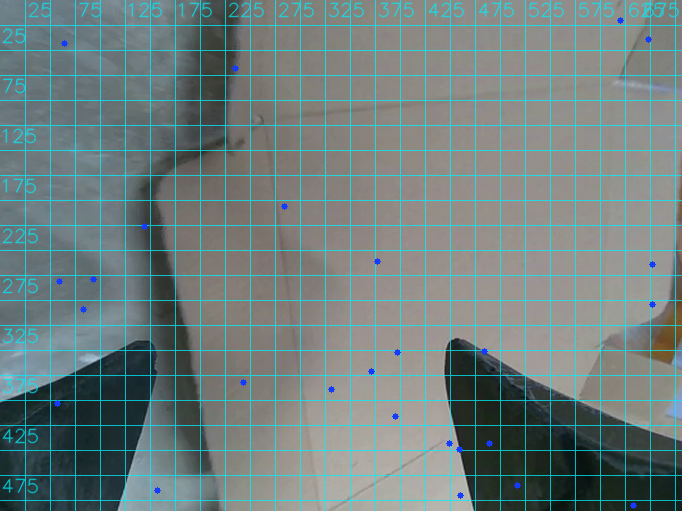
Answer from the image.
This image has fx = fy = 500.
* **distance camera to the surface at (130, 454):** 13 centimetres
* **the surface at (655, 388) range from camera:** 36 centimetres
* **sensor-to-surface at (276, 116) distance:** 18 centimetres
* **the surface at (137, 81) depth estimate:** 15 centimetres
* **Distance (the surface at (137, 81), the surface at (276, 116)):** 5 centimetres
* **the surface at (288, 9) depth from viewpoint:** 18 centimetres
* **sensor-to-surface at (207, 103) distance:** 17 centimetres
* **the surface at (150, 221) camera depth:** 16 centimetres
